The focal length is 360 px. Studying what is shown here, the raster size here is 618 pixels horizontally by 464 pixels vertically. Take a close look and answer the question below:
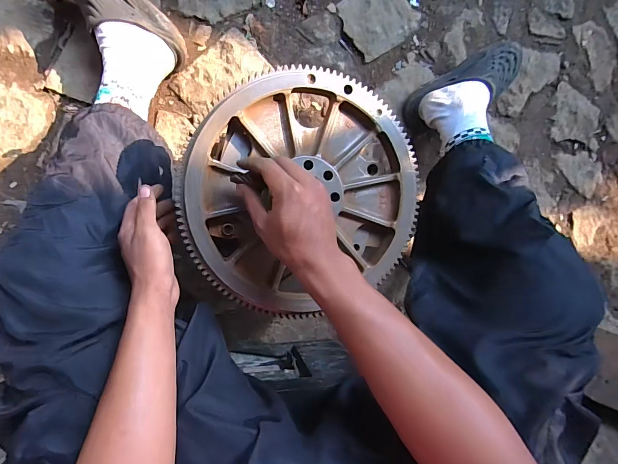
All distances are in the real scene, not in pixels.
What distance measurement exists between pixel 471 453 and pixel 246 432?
8.19 inches

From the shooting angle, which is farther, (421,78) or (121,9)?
(421,78)

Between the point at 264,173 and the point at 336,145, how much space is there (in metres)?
0.14

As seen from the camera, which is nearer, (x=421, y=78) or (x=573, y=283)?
(x=573, y=283)

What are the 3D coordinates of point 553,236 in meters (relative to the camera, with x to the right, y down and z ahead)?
(0.320, 0.006, 0.517)

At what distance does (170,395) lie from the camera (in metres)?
0.35

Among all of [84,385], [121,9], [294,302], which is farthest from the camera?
[121,9]

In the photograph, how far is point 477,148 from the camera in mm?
652

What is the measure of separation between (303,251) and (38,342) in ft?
0.89

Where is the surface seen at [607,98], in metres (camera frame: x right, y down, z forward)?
(0.701, -0.315, 0.940)

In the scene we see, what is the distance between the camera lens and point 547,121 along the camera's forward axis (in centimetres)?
89.8

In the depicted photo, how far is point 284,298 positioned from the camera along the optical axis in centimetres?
46.6

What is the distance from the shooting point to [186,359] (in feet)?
1.29

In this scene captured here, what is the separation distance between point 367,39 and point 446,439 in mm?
734

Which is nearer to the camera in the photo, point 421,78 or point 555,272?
point 555,272

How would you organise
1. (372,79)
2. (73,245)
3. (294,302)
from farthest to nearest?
(372,79) > (294,302) > (73,245)

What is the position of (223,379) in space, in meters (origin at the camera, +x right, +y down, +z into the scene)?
(-0.101, 0.172, 0.415)

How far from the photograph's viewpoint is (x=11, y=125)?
59.9 cm

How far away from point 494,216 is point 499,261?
0.09 meters

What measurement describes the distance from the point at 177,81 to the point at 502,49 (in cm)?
64.8

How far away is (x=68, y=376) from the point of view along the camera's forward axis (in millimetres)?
329

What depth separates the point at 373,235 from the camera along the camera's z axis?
1.708 feet

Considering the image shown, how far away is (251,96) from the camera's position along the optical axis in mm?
432
